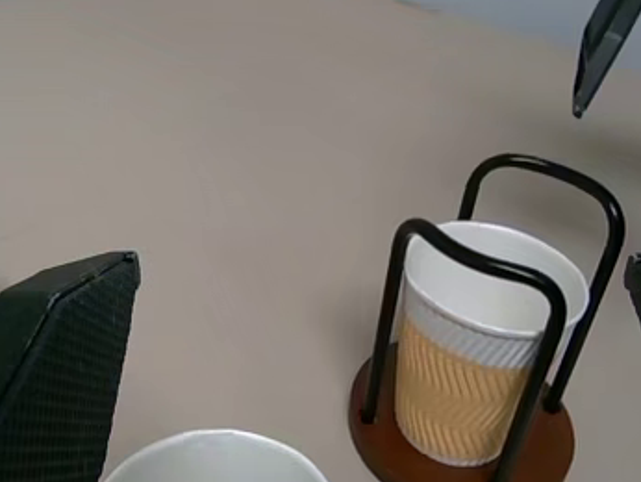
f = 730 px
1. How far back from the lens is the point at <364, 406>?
Its depth is about 12.5 inches.
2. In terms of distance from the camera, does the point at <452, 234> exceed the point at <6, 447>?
Yep
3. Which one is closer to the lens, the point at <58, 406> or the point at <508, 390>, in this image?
The nearer one is the point at <58, 406>.
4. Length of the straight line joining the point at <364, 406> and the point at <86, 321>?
Somewhere around 9.7 inches.
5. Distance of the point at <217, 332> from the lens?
It's roughly 14.5 inches from the lens.
